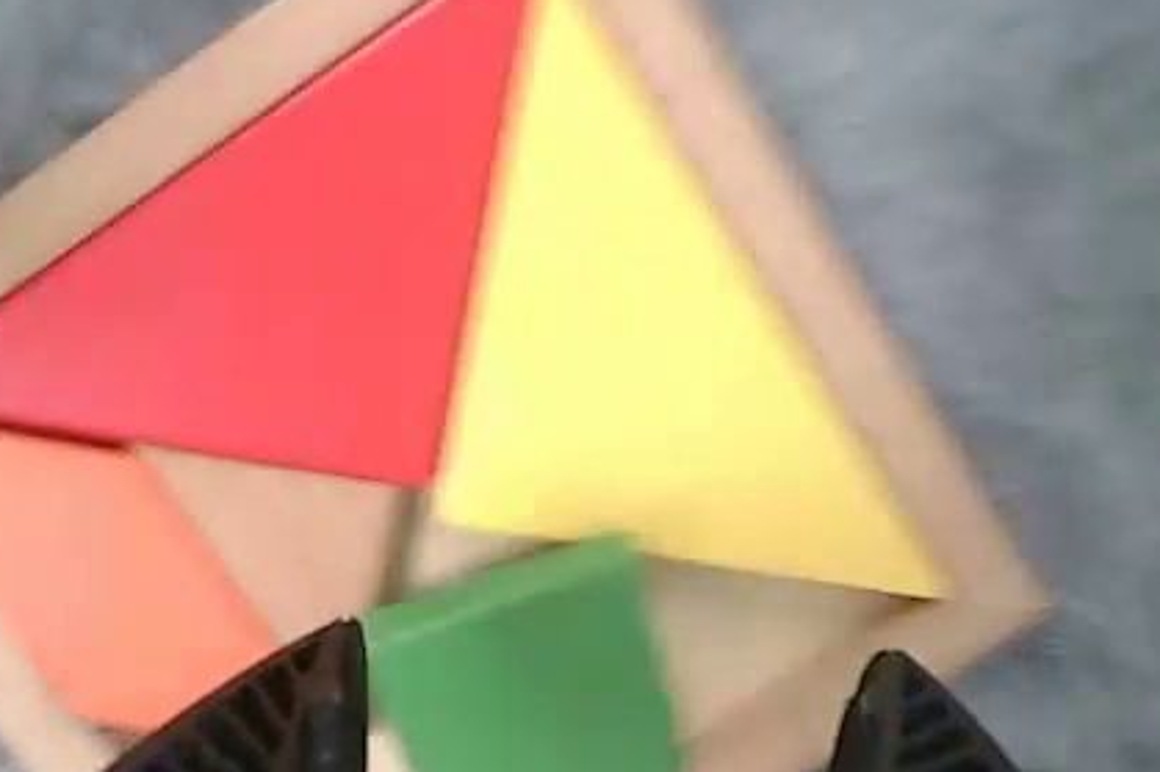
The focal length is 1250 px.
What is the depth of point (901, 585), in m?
0.167
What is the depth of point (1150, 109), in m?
0.168
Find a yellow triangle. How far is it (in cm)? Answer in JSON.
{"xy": [646, 399], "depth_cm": 16.1}
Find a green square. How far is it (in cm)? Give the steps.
Position in the image: (516, 676)
Opposite edges: (397, 732), (653, 652)
Span in the image = √((653 − 397)² + (732 − 652)²) = 268 px
Real span ≈ 3.5 cm
Distance = focal length × real span / span in the image = 1250 × 3.5 / 268 = 16.3 cm
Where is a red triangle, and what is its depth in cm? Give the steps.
Position in the image: (269, 311)
Opposite edges: (206, 158), (431, 477)
Span in the image = √((431 − 206)² + (477 − 158)²) = 390 px
Real span ≈ 4.8 cm
Distance = focal length × real span / span in the image = 1250 × 4.8 / 390 = 15.4 cm
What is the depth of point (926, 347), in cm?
17.2
